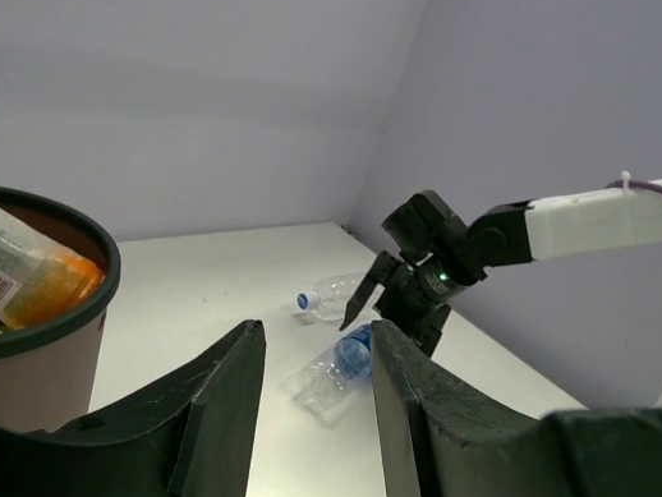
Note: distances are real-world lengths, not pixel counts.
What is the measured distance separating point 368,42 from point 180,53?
15.17 inches

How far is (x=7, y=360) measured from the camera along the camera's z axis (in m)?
0.255

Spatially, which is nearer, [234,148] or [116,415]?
[116,415]

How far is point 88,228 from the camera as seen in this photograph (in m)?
0.375

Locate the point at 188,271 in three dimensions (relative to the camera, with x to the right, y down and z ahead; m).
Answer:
(-0.231, 0.038, 0.810)

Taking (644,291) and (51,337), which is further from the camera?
(644,291)

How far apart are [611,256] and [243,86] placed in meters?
0.667

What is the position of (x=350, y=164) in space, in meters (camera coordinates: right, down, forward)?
(0.044, -0.186, 1.124)

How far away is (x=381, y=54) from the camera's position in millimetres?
1015

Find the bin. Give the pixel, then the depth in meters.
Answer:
(12, 344), 0.253 meters

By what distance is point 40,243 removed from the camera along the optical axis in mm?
324

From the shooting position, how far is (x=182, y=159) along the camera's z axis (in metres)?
0.844

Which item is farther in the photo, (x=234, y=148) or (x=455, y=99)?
(x=455, y=99)

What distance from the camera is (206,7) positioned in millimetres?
745

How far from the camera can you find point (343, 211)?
1189mm

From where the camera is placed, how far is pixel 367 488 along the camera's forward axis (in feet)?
1.763

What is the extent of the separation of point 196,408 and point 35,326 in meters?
0.233

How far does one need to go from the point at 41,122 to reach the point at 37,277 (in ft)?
1.501
